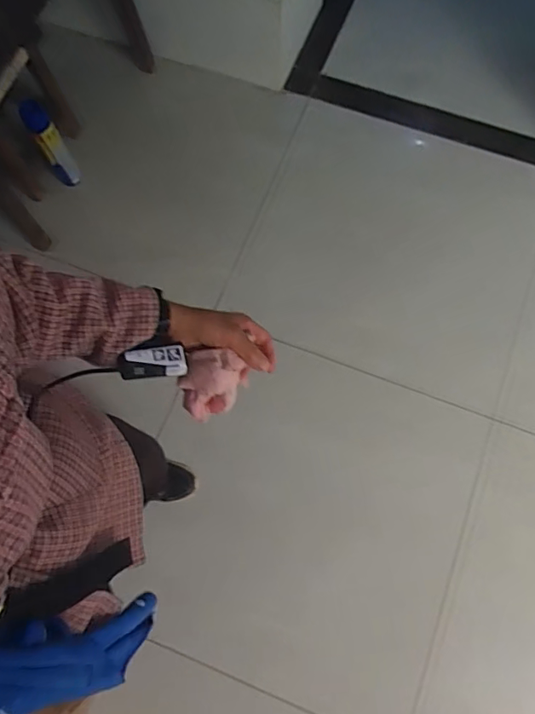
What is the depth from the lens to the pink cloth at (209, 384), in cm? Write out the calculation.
Opposite edges: (205, 348), (205, 420)
True span parallel to the image plane ≈ 8.6 cm
Apparent span = 420 - 348 = 72 px
Focal length ≈ 500 px
Distance = focal length × true span / apparent span = 500 × 8.6 / 72 = 59.7 cm
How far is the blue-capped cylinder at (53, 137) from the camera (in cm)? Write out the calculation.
Opposite edges: (24, 100), (76, 185)
True span parallel to the image plane ≈ 28.4 cm
Apparent span = √((76 - 24)² + (185 - 100)²) = 100 px
Distance = focal length × true span / apparent span = 500 × 28.4 / 100 = 142.0 cm
